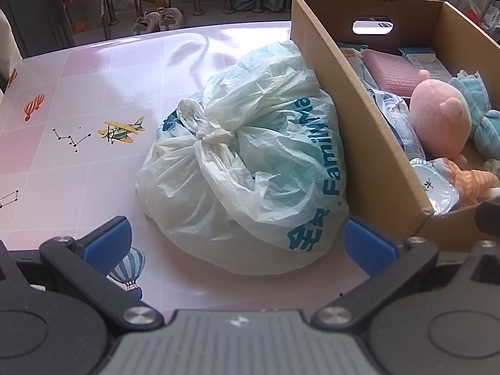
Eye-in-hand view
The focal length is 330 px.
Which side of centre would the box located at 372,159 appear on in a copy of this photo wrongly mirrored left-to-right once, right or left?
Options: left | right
left
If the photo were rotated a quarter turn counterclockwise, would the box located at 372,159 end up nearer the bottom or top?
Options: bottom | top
top
